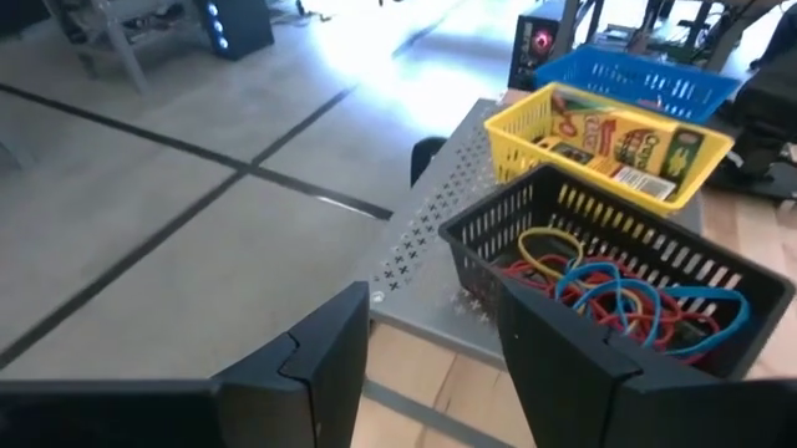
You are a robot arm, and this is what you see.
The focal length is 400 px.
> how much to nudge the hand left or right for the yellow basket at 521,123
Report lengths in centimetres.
Right: 9.3cm.
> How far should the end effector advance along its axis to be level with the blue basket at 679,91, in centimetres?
32.1cm.
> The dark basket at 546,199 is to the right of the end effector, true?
Yes.
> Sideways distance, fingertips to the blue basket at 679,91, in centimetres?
Right: 26.4cm.
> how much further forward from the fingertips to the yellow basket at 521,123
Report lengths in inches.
10.4in.
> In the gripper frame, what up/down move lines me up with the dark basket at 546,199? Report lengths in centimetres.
Down: 2.7cm.
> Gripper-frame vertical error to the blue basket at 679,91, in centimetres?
Up: 4.8cm.
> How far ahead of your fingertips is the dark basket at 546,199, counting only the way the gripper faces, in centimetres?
19.3cm.
